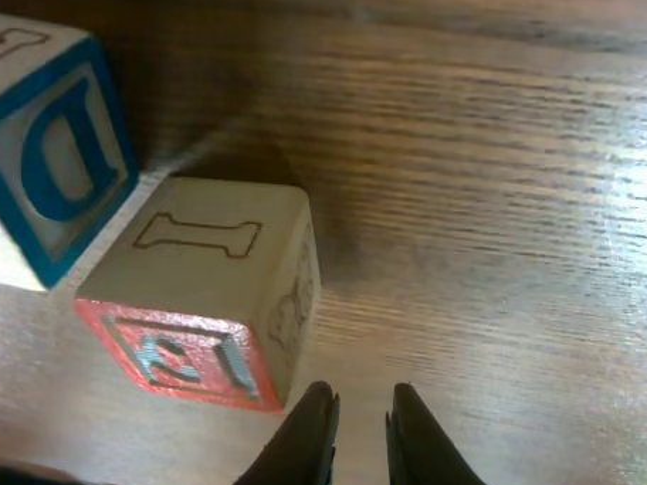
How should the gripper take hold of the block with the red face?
Squeeze two opposite flat sides
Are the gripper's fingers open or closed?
Open, with a gap between them
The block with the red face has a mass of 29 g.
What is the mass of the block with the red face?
The block with the red face has a mass of 29 g.
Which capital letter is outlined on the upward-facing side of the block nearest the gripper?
I
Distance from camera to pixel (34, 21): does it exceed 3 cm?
Yes
